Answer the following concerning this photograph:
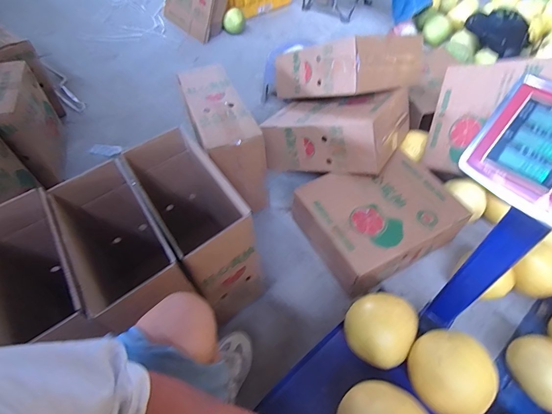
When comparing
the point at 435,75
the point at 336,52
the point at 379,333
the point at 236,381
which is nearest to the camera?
the point at 379,333

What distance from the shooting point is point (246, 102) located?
152.3cm

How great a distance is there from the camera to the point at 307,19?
1987mm

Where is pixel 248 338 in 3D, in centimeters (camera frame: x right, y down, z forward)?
(-6.8, 32.6, 85.9)

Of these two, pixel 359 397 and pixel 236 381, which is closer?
pixel 359 397

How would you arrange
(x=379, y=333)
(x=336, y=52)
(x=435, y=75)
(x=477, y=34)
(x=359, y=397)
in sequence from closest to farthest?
(x=359, y=397), (x=379, y=333), (x=336, y=52), (x=435, y=75), (x=477, y=34)

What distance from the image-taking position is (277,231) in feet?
3.65

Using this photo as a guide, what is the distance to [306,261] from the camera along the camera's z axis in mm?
1026

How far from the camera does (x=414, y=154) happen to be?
1.12 meters

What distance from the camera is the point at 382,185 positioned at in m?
1.00

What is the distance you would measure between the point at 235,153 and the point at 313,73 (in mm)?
417

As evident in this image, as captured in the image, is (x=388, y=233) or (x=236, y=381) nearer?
(x=236, y=381)

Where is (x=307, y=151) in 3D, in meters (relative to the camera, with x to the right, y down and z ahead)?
(0.096, -0.167, 1.054)

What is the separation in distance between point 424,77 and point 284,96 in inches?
21.21

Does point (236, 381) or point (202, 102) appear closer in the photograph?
point (236, 381)

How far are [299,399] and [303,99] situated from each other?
915 millimetres

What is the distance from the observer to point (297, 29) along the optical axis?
193.5 cm

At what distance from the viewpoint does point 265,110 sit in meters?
1.51

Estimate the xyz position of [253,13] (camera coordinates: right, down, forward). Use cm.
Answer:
(-13.3, -112.9, 202.4)

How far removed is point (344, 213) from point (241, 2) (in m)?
1.54

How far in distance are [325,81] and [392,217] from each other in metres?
0.47

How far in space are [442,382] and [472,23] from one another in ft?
5.27

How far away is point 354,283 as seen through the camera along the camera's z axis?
87.5 cm
